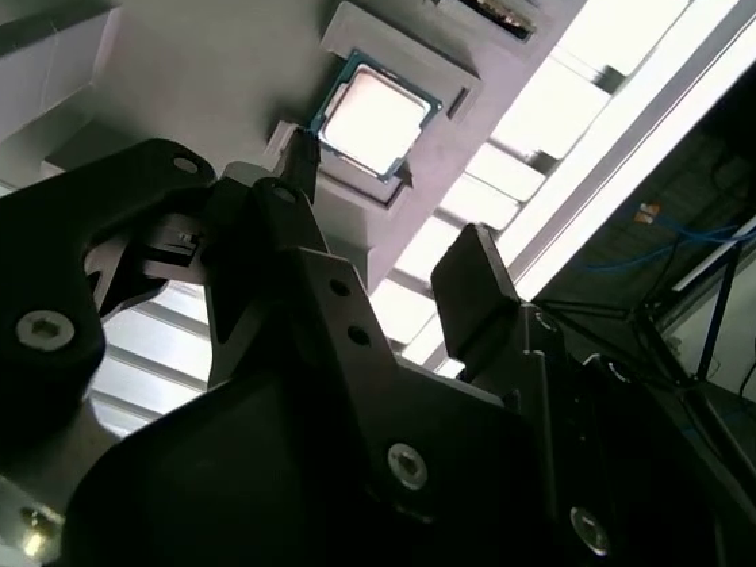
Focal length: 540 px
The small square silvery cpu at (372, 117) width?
Just about 35 millimeters.
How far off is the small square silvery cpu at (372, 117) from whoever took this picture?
About 195 millimeters from the camera.
